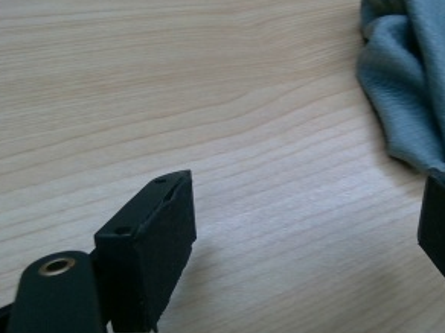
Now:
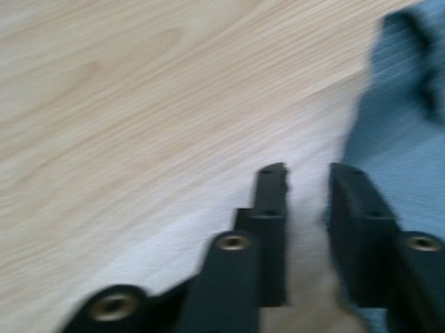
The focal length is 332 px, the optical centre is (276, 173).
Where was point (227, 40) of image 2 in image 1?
out of view
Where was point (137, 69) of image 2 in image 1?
out of view
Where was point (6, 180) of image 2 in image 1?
[243, 21]
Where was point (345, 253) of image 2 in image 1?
on the gripper
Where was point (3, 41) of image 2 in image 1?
out of view
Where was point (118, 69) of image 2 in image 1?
out of view
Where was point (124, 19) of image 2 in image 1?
out of view
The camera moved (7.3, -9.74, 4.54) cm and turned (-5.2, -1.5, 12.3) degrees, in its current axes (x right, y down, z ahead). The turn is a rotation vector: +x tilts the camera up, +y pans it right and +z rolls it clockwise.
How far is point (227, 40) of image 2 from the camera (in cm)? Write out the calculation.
In image 1: out of view, so can't triangulate
Depth: about 15.7 cm
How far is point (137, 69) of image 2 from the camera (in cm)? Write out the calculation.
In image 1: out of view, so can't triangulate
Depth: about 15.2 cm
